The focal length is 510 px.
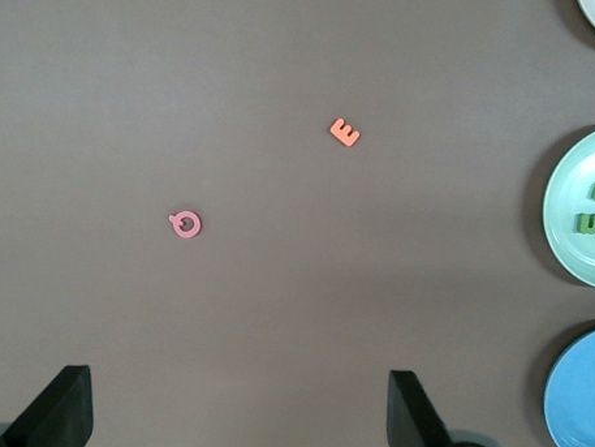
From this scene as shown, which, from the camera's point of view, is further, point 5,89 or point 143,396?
point 143,396

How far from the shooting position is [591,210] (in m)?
0.617

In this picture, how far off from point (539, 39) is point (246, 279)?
1.460 ft

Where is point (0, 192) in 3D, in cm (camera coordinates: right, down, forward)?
(-36.1, -3.8, 59.2)

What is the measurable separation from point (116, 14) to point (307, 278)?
38.4 centimetres

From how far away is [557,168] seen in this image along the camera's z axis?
0.585 meters

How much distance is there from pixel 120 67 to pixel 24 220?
0.726 ft

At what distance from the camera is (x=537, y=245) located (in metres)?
0.626

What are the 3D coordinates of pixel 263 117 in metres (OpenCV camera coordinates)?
(-0.040, -0.125, 0.590)

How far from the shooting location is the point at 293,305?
62.6cm

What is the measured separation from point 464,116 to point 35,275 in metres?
0.553

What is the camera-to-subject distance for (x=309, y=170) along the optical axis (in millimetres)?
602

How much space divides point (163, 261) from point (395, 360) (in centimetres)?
31.3

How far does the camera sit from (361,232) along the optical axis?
2.020ft

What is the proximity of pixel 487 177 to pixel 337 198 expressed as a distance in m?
0.180

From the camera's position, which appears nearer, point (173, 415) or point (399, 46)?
point (399, 46)

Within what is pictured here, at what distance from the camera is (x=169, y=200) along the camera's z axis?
1.972 ft

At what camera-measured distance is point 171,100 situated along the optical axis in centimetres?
58.3

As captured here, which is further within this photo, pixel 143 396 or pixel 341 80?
pixel 143 396

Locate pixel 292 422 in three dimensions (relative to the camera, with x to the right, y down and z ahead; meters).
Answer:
(-0.007, 0.253, 0.650)

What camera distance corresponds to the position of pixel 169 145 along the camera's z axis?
0.591 m
